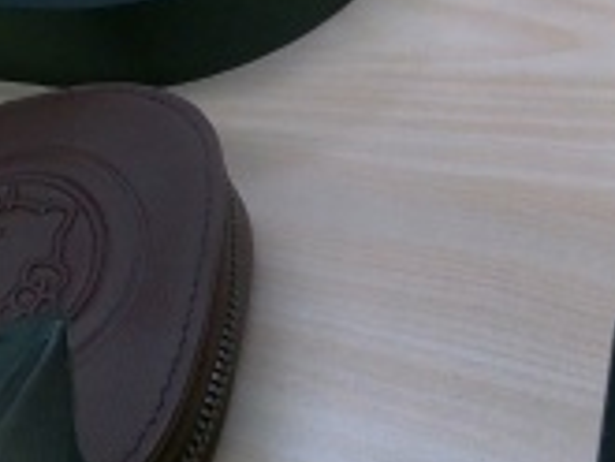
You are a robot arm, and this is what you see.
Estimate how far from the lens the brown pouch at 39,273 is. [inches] 6.4 in
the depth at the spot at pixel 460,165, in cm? 20.1 cm
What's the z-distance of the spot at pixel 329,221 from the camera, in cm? 19.8 cm
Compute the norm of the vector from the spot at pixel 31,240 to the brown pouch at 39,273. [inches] 0.4 in
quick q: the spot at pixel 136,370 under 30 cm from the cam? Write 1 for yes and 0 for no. 1
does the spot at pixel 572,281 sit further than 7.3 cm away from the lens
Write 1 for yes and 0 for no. 1
